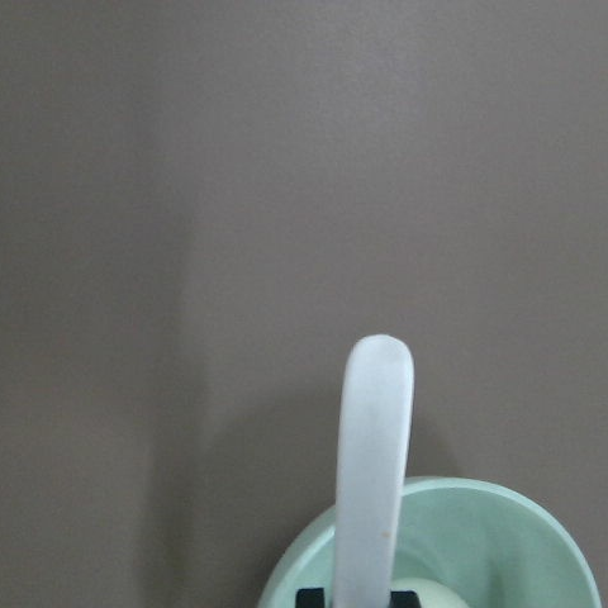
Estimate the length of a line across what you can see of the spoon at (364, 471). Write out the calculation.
Physical span: about 1.4 cm
Edges: (336, 469), (405, 474)
Span in pixels = sqrt((405 - 336)^2 + (474 - 469)^2) = 69 px
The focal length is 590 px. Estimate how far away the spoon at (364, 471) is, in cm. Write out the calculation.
Distance = focal length * physical span / span in pixels = 590 * 1.4 / 69 = 12.0 cm
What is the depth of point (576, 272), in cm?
28.6
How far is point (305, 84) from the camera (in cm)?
25.2
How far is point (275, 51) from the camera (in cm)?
24.9
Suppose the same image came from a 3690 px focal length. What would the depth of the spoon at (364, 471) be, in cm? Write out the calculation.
Distance = focal length * physical span / span in pixels = 3690 * 1.4 / 69 = 74.9 cm
